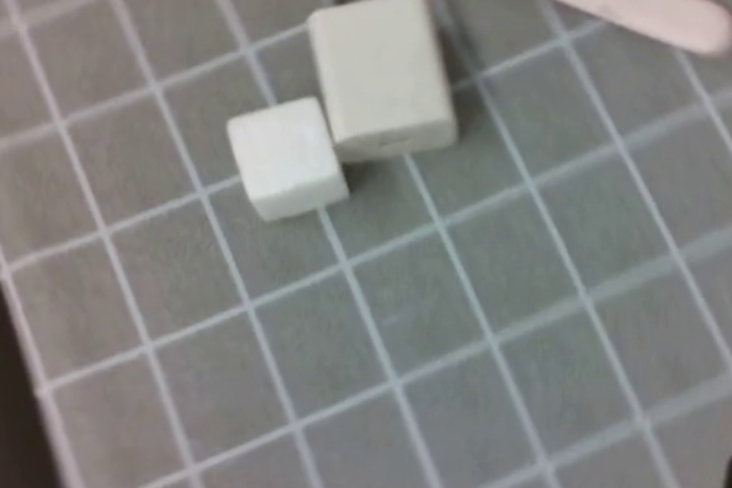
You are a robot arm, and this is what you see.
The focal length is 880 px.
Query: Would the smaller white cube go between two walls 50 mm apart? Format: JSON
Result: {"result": true}
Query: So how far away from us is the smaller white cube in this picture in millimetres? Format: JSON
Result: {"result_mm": 324}
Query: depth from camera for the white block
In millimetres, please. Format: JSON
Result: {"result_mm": 331}
